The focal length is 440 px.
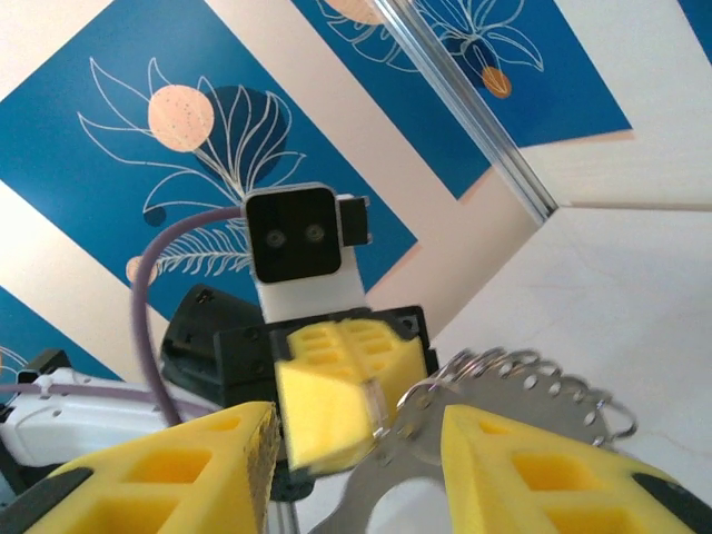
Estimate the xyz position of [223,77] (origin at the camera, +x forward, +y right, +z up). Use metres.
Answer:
(0.703, -0.212, 0.307)

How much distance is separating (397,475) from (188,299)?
187mm

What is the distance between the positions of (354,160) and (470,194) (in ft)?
0.78

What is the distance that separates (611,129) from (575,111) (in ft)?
0.18

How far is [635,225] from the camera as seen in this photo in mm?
631

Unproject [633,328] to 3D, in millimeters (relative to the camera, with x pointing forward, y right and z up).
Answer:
(504, 326, -72)

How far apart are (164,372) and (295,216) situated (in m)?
0.15

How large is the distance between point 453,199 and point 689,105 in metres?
0.40

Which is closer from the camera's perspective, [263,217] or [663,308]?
[263,217]

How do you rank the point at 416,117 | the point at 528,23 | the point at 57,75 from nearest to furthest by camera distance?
the point at 528,23, the point at 57,75, the point at 416,117

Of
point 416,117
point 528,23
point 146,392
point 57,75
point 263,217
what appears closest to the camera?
point 263,217

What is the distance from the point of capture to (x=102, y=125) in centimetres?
67.1

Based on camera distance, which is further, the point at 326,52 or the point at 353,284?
the point at 326,52

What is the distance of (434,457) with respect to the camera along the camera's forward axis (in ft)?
0.39

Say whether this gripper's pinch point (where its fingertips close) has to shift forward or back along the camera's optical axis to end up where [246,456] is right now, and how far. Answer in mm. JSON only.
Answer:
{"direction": "back", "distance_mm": 22}

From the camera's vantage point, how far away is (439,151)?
0.81 m

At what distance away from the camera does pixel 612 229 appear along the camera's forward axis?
2.176 feet

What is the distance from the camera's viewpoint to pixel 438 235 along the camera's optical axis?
835mm

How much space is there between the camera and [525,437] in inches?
2.92

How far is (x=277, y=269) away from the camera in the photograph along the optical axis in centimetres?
19.8

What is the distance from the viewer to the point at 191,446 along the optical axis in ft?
0.23

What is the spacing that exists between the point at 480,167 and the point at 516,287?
0.25 meters

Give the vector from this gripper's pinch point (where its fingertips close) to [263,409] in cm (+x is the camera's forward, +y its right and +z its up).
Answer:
(-0.9, -1.9, 0.6)

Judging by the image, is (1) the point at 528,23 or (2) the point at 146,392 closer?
(2) the point at 146,392

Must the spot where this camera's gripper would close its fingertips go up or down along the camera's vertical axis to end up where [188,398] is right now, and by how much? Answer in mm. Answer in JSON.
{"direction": "down", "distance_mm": 62}

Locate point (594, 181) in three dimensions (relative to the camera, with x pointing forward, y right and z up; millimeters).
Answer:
(712, 395, 140)

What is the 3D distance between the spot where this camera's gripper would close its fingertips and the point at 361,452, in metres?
0.04
